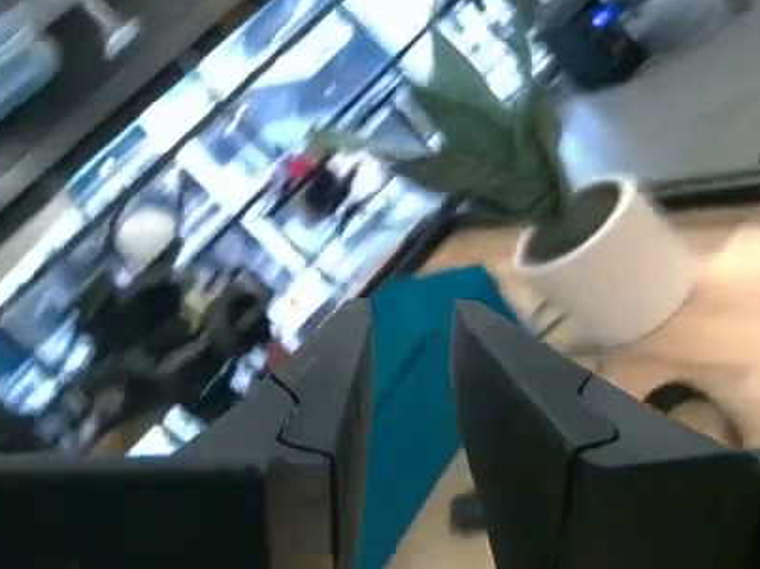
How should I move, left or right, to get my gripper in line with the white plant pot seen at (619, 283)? right
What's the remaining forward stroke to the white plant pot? 26.1 cm
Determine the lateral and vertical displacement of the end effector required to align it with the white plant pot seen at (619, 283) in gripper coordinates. right 15.4 cm, down 11.4 cm
